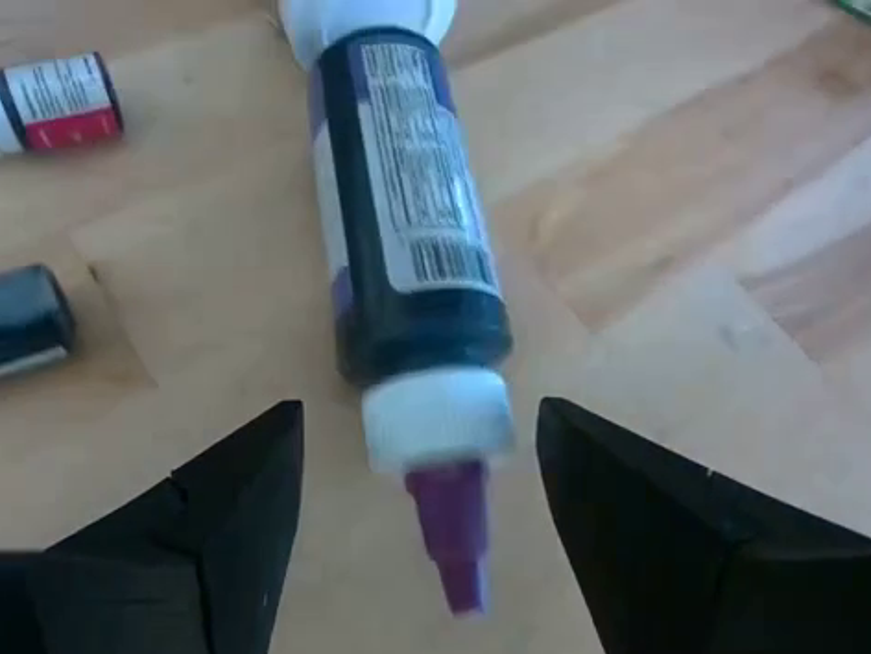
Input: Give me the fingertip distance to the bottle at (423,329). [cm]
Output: 1.9 centimetres
